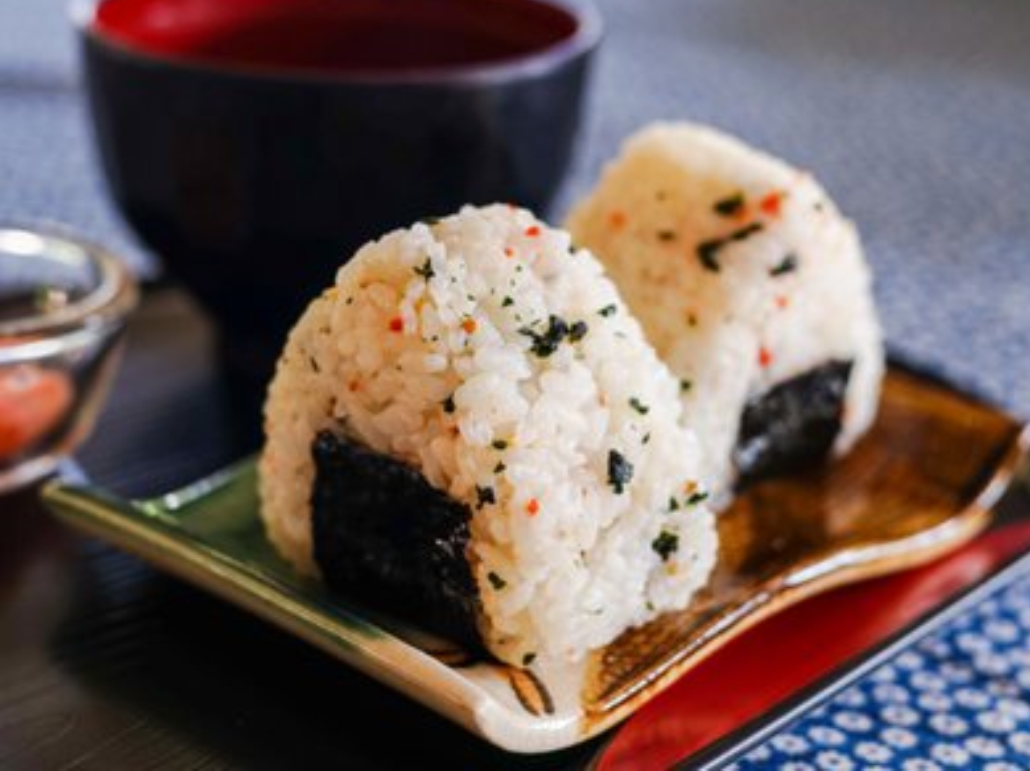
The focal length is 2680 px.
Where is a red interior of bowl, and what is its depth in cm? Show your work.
Pixel: (331, 19)
Endpoints: (93, 14), (579, 25)
Size in the image = sqrt((579 - 93)^2 + (25 - 14)^2) = 486 px
Physical size ≈ 11.4 cm
Distance from the camera = focal length * physical size / size in the image = 2680 * 11.4 / 486 = 62.9 cm
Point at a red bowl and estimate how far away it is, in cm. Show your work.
Pixel: (320, 117)
Endpoints: (104, 165), (584, 64)
Size in the image = sqrt((584 - 104)^2 + (165 - 64)^2) = 491 px
Physical size ≈ 10.3 cm
Distance from the camera = focal length * physical size / size in the image = 2680 * 10.3 / 491 = 56.2 cm
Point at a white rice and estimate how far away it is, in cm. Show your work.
Pixel: (497, 402)
Endpoints: (344, 270), (682, 603)
Size in the image = sqrt((682 - 344)^2 + (603 - 270)^2) = 474 px
Physical size ≈ 8.2 cm
Distance from the camera = focal length * physical size / size in the image = 2680 * 8.2 / 474 = 46.4 cm
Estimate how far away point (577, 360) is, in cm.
46.3
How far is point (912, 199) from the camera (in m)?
0.79
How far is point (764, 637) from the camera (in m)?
0.49
